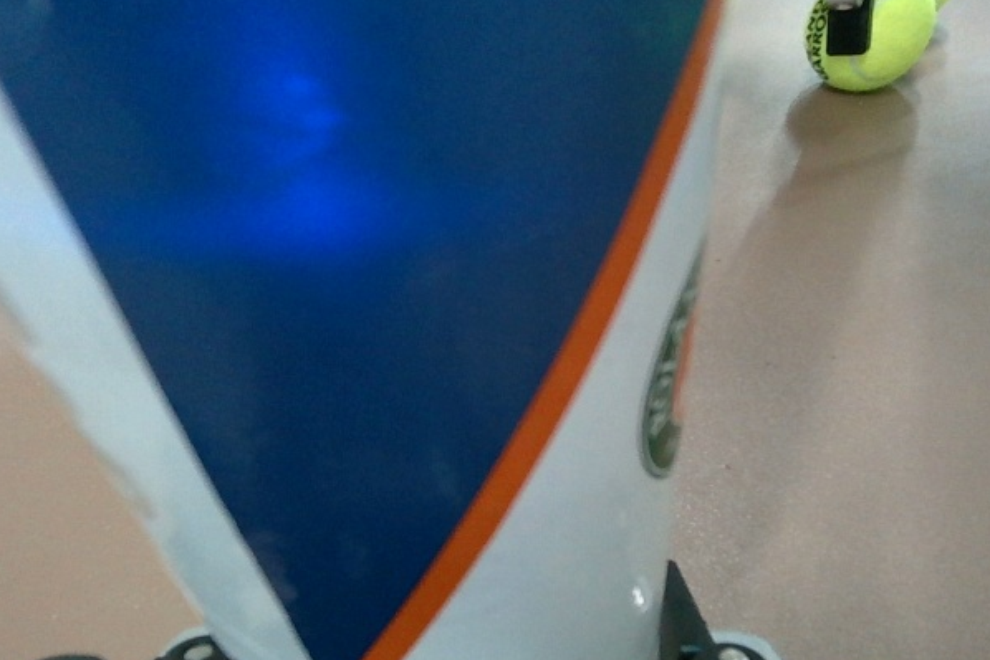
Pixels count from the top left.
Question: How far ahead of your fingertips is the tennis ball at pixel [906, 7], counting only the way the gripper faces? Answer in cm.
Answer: Roughly 21.0 cm ahead of the tips.

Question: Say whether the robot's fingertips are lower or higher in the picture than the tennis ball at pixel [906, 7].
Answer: In the picture, the robot's fingertips appear lower than the tennis ball at pixel [906, 7].

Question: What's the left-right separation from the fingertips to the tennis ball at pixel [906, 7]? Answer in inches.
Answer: Looks like 8.7 in right.

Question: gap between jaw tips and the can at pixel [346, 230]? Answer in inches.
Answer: Roughly 5.2 in.

